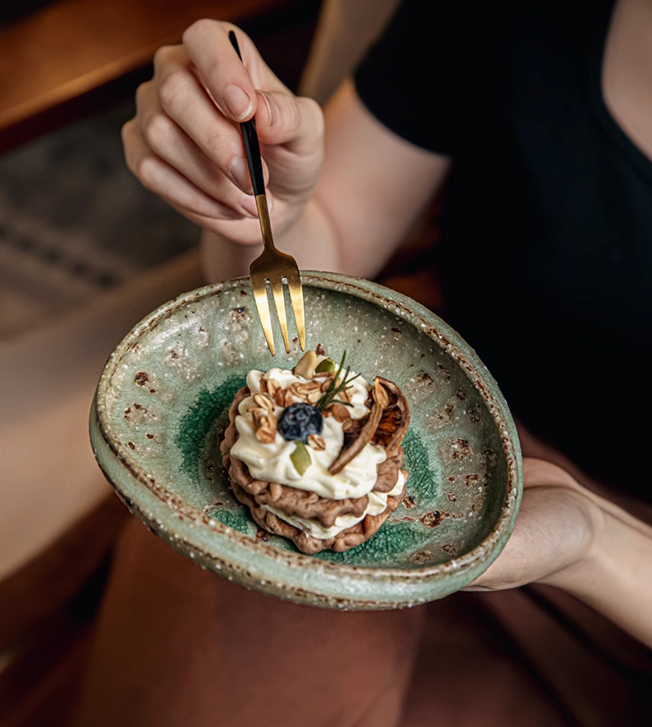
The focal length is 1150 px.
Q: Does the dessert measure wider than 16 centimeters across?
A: No.
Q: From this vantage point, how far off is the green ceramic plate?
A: Around 47.7 centimeters.
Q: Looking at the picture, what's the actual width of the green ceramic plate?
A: Around 17.6 centimeters.
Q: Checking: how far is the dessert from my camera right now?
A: Around 43.8 centimeters.
